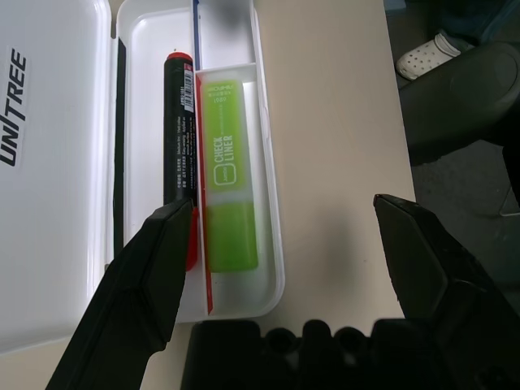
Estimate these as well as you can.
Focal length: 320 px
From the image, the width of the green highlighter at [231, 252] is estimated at 23 mm.
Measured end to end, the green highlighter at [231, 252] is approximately 105 mm.
